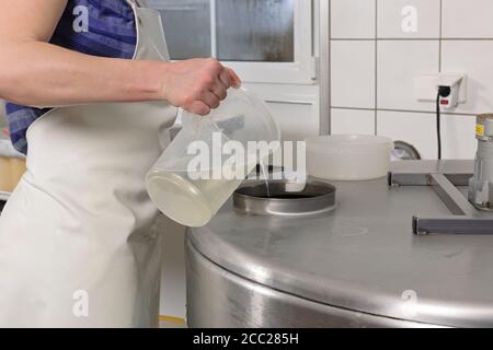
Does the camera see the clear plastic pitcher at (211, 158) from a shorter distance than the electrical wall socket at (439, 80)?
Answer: Yes.
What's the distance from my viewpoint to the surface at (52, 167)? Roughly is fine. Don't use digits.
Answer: One hundred eighty-eight centimetres.
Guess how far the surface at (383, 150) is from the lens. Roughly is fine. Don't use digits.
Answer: Two hundred eleven centimetres.
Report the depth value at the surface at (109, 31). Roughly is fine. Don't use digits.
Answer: One hundred eighty-six centimetres.
